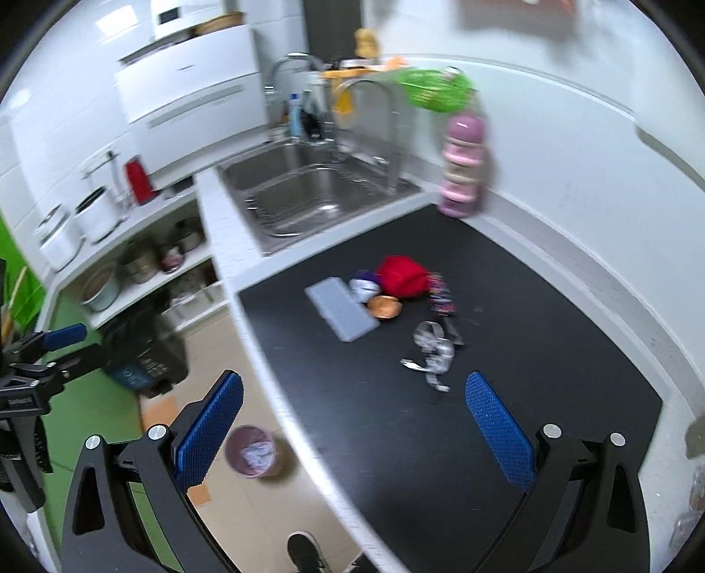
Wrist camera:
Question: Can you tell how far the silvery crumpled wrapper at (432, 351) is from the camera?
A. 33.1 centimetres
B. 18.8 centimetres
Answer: A. 33.1 centimetres

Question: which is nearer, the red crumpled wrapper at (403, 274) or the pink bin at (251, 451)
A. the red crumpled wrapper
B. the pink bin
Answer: A. the red crumpled wrapper

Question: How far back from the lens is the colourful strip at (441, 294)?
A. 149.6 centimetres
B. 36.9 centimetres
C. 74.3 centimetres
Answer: B. 36.9 centimetres

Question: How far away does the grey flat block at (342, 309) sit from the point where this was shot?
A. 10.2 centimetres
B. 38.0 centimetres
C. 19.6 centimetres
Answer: B. 38.0 centimetres

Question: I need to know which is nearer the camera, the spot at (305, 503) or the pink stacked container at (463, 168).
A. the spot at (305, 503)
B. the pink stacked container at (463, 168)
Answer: B. the pink stacked container at (463, 168)

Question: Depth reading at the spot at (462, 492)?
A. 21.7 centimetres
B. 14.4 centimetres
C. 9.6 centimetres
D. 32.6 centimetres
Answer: A. 21.7 centimetres

